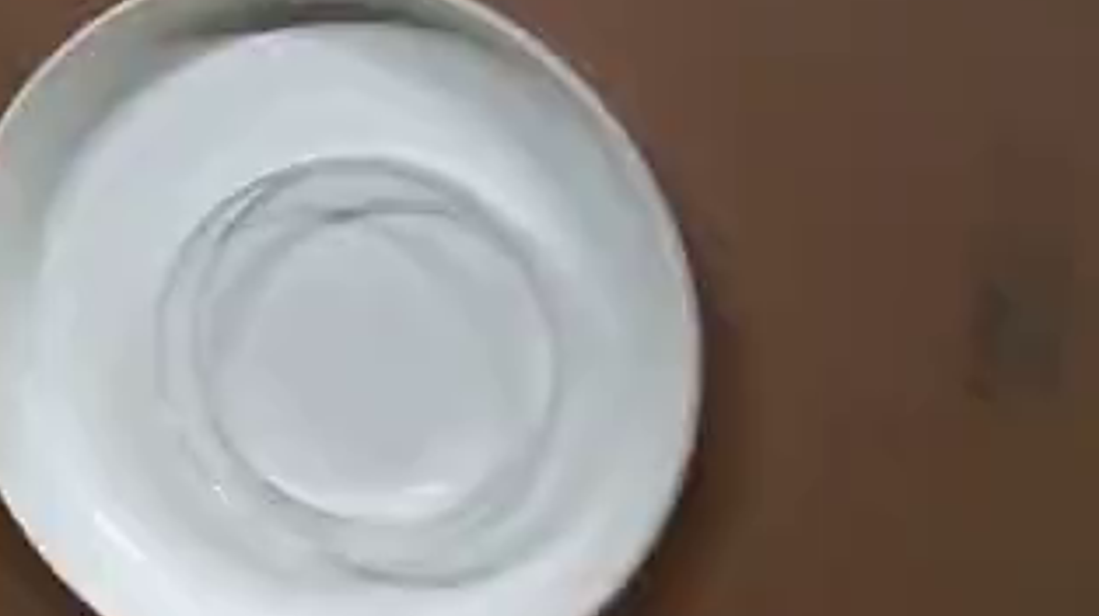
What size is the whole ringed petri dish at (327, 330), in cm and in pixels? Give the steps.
Actual size ≈ 10.3 cm
Edge pixels: (170, 277), (551, 437)
Size in pixels = sqrt((551 - 170)^2 + (437 - 277)^2) = 413 px
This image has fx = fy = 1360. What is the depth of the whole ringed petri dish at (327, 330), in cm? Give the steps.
Depth = focal length * actual size / size in pixels = 1360 * 10.3 / 413 = 33.9 cm
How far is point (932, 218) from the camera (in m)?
0.300
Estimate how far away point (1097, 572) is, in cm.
30.3
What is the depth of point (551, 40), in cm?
31.5
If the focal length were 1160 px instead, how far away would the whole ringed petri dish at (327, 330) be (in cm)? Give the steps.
Depth = focal length * actual size / size in pixels = 1160 * 10.3 / 413 = 28.9 cm
